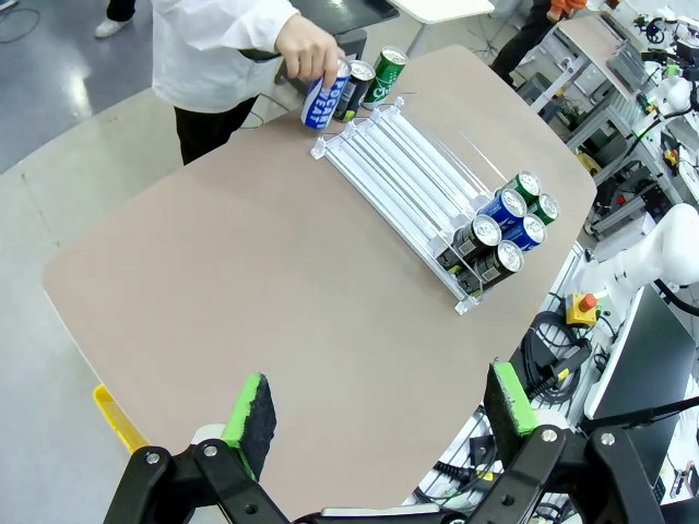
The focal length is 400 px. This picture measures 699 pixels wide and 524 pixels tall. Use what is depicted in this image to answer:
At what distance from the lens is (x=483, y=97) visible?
0.93m

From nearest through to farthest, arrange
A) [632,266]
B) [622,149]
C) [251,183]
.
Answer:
[251,183]
[632,266]
[622,149]

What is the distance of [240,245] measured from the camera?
561mm

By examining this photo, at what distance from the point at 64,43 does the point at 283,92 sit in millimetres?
1368

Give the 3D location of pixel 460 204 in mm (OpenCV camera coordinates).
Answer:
(213, -118, 728)

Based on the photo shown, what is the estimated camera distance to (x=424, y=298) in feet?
2.07

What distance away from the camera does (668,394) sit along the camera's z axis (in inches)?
34.70

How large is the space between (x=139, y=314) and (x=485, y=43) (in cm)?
332.0

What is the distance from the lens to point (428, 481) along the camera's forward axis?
649 millimetres

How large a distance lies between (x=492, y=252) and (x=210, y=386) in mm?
440

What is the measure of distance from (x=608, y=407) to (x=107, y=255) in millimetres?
1098

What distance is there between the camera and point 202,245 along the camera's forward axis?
21.28 inches

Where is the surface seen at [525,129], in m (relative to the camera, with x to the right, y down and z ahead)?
(0.476, -0.368, 0.945)

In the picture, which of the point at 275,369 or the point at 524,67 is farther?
the point at 524,67

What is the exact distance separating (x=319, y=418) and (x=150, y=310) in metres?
0.27

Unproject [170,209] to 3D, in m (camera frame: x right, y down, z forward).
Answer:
(-0.263, -0.085, 0.543)

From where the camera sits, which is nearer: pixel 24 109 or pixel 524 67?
pixel 24 109

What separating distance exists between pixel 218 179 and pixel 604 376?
1.00m

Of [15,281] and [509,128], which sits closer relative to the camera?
[509,128]

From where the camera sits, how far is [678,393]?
0.91 meters

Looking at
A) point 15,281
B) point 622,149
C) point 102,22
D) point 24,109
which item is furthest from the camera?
point 622,149

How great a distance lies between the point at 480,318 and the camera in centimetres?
65.5

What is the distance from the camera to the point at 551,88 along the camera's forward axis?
179.1 cm
